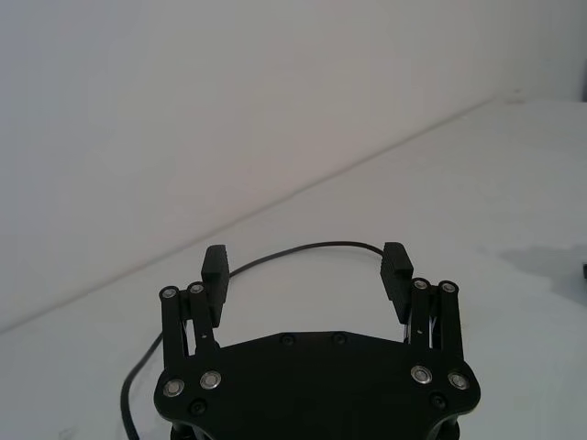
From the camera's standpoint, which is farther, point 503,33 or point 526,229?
point 503,33

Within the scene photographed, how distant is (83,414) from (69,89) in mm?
311

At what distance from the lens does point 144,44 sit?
388mm

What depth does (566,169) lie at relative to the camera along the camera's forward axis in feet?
1.46

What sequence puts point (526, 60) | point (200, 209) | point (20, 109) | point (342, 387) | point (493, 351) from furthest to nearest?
1. point (526, 60)
2. point (200, 209)
3. point (20, 109)
4. point (493, 351)
5. point (342, 387)

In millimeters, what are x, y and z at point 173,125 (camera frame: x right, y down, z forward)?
(-147, -113, 432)

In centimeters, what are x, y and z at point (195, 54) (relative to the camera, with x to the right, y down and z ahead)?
(-11.8, -19.5, 42.4)

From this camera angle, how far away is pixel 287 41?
0.47m

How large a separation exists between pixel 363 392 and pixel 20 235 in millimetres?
454

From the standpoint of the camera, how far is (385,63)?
55.3 centimetres

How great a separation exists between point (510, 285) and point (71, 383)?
41.3 centimetres

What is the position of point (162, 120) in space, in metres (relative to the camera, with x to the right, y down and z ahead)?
(-0.157, -0.116, 0.423)

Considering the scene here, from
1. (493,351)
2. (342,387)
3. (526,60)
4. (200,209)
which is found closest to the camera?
(342,387)

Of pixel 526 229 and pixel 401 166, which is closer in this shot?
pixel 526 229

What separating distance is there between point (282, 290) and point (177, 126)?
0.24 meters

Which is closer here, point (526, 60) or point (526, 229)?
point (526, 229)

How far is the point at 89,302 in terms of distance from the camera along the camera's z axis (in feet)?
1.47

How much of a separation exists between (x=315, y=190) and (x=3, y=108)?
0.38 metres

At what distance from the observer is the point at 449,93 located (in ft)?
2.11

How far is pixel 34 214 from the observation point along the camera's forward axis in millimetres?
404

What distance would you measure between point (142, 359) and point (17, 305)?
0.720 feet

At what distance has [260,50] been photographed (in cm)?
45.9

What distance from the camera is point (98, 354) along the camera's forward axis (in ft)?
1.21
